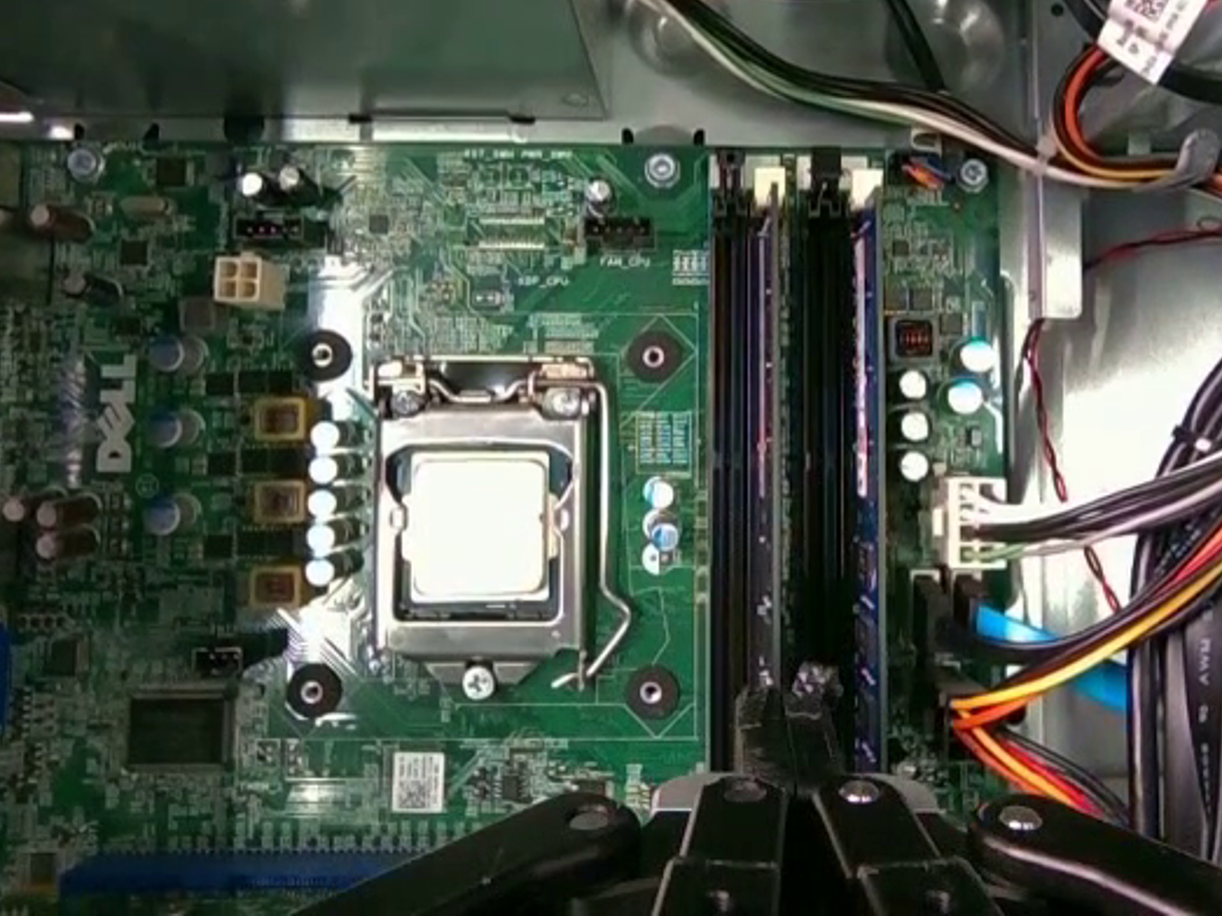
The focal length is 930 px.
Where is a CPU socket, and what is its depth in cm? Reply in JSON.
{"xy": [491, 442], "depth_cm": 20.5}
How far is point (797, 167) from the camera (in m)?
0.218
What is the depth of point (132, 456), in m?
0.207
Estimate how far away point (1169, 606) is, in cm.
15.9
